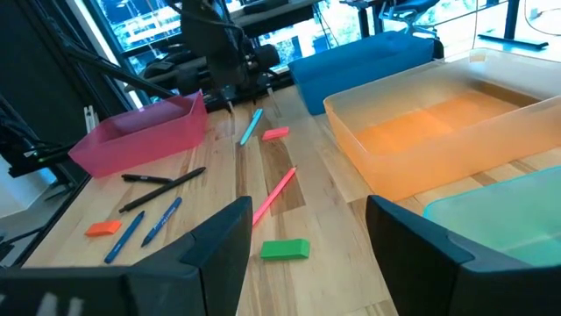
Operator: Of the black pen @ (x=197, y=171) or the pink pencil @ (x=283, y=183), which one would someone be wrong to call the one on the right in this photo?
Robot: the black pen
Operator: In OpenGL-style texture coordinates with v = 0 at the bottom of the image, which has the greater v, the green eraser @ (x=279, y=249) or the pink pencil @ (x=283, y=183)?
Robot: the pink pencil
Operator: A list sorted from nearest to farthest from the camera puts the black pen @ (x=197, y=171) before the green eraser @ (x=279, y=249). Is that order wrong or correct?
Robot: wrong
Operator: If I'm facing the camera, should I look to my left or right of the black pen @ (x=197, y=171) to find the pink pencil @ (x=283, y=183)?
Robot: left
